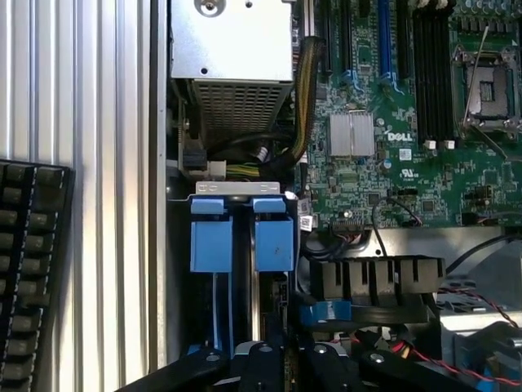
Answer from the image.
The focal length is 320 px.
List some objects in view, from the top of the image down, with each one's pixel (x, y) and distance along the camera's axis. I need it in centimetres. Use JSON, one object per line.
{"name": "silver heat sink", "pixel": [234, 57], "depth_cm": 16.2}
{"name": "silver heat sink", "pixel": [351, 134], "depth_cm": 30.9}
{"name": "black cable bundle", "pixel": [235, 141], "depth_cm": 22.6}
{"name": "green motherboard", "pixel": [422, 156], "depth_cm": 32.4}
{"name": "black keyboard", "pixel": [35, 200], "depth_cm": 27.6}
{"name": "black cable bundle", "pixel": [335, 249], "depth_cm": 29.5}
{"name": "red wire", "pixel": [452, 369], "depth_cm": 22.5}

